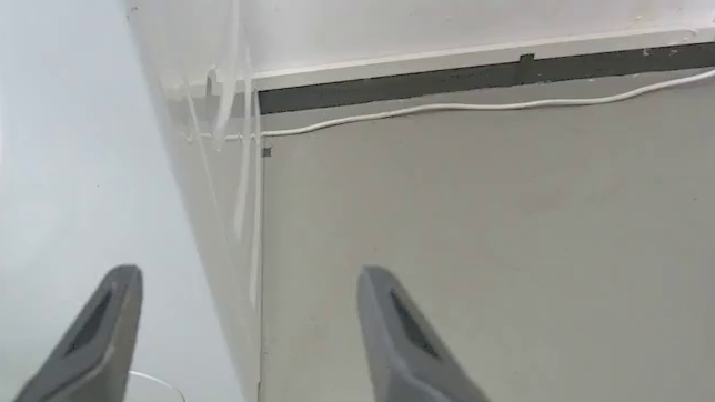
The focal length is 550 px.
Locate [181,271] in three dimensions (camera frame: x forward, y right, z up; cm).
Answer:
(33.9, -11.3, -4.3)

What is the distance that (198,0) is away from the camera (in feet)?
1.357

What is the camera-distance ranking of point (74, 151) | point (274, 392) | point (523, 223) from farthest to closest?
point (523, 223) > point (274, 392) > point (74, 151)

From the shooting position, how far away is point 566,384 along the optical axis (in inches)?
22.54

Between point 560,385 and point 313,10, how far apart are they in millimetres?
600

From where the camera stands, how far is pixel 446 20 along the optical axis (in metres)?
0.880

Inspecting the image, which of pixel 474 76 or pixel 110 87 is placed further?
pixel 474 76

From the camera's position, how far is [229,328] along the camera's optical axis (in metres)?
0.394

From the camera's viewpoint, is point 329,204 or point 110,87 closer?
point 110,87

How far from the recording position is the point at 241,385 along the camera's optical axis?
44.2cm

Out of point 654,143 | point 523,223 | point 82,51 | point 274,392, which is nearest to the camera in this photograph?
point 82,51

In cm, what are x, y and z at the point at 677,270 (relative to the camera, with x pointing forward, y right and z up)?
(68.3, 35.0, -8.1)

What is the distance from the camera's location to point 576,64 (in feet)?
3.059

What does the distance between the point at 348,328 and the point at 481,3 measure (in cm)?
51.3

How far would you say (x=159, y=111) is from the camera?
26.9cm

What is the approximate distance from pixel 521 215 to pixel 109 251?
55.3cm

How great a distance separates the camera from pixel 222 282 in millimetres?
386

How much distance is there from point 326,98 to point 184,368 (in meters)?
0.596

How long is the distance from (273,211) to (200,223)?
0.431 m

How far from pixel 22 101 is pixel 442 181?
0.610 meters

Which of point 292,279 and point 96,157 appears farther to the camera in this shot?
point 292,279

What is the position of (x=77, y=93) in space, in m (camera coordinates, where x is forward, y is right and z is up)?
(0.254, -0.134, 0.054)

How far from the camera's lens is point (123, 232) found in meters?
0.311
